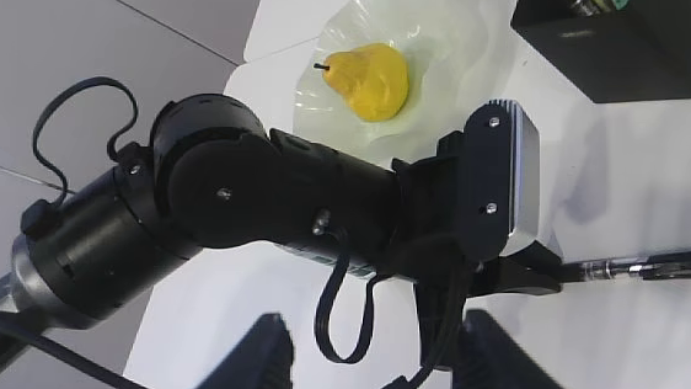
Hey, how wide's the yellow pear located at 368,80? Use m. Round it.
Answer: 0.07 metres.
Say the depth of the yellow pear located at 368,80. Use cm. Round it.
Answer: 55 centimetres.
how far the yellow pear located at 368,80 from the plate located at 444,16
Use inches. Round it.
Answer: 4 inches.
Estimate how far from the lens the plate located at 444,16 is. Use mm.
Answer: 557 millimetres.
